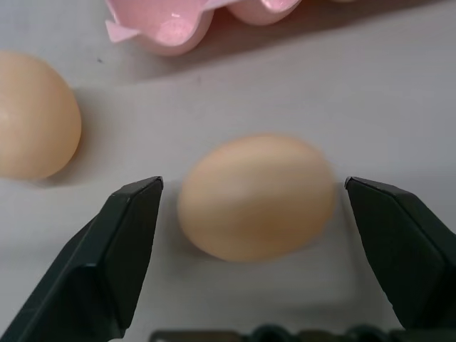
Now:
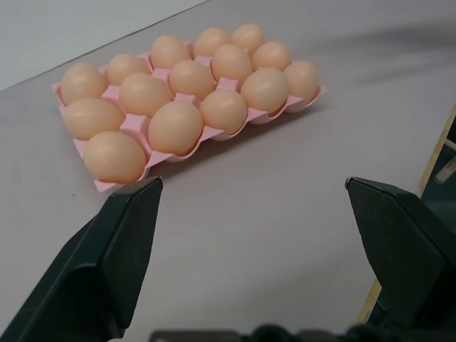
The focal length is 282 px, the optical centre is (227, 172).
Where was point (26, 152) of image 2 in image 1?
out of view
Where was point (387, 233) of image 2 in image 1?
on the gripper
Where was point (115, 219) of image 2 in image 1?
on the gripper
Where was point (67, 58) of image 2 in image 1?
out of view
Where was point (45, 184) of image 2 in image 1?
[46, 35]
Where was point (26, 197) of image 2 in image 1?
[13, 49]
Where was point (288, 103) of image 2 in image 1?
out of view
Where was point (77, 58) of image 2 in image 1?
out of view
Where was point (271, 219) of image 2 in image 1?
[432, 166]
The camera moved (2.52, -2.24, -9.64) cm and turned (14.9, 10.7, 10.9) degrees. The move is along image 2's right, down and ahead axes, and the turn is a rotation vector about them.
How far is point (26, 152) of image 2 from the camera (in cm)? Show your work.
Same point in image 1: out of view, so can't triangulate
Depth by eye ≈ 23.8 cm
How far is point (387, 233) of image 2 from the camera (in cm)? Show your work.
Same point in image 1: it moves with the camera, so can't triangulate
Depth by eye ≈ 7.9 cm
